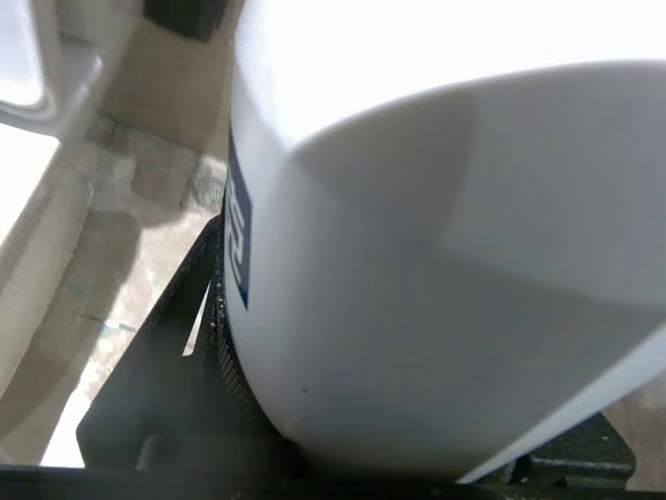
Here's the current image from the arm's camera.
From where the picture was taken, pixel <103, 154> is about eight hundred seventeen millimetres away.
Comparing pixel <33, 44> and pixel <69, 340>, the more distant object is pixel <69, 340>.
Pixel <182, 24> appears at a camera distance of five hundred ninety-five millimetres.
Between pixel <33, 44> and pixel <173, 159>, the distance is six hundred twenty-four millimetres.
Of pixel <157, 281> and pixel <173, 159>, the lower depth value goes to pixel <157, 281>.
